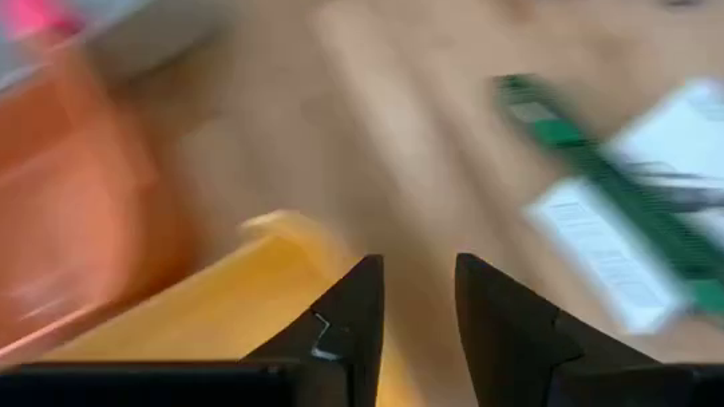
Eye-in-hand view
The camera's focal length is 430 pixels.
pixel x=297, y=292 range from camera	25cm
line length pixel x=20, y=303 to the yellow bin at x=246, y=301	15cm
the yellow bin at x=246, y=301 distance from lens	26cm
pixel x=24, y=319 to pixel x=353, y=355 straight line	31cm
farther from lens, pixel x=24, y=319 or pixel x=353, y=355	Pixel x=24, y=319
